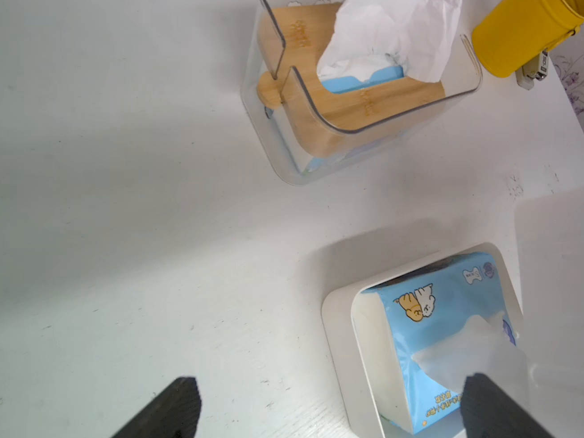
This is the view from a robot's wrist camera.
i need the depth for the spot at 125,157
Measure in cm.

Approximately 25.4 cm.

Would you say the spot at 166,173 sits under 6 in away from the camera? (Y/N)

N

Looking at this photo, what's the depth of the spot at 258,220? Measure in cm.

The camera is 27.2 cm from the spot at 258,220.

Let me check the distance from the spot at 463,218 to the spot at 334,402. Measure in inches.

Estimated: 9.7 in.

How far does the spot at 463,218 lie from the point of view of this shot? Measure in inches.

Somewhere near 13.6 in.

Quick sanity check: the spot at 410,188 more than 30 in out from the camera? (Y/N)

N

